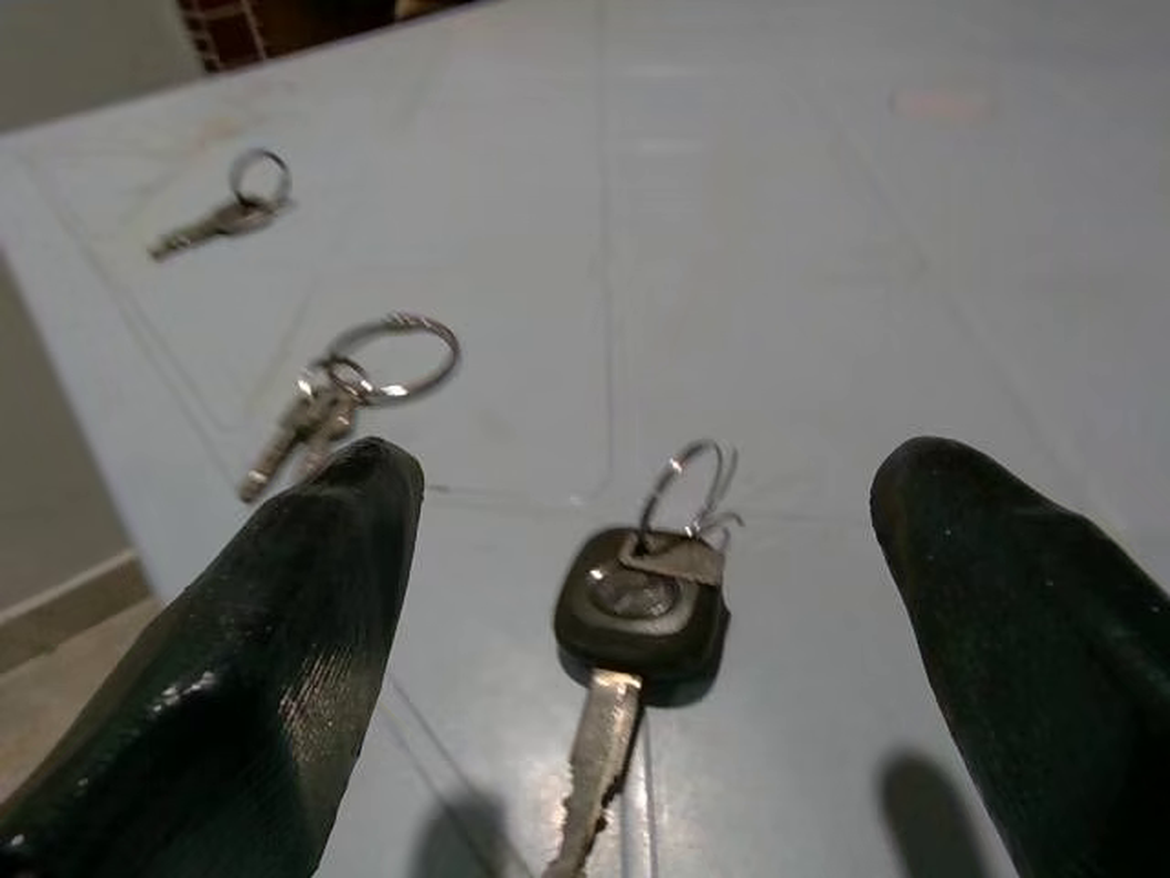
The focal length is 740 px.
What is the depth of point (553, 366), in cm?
22.2
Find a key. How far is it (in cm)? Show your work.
Position in the image: (245, 214)
Endpoints: (158, 241), (275, 205)
Span in pixels = sqrt((275 - 158)**2 + (241 - 205)**2) = 122 px
True span ~ 4.8 cm
Distance from the camera = focal length * true span / span in pixels = 740 * 4.8 / 122 = 29.1 cm
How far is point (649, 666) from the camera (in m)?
0.14
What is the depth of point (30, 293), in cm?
28.0
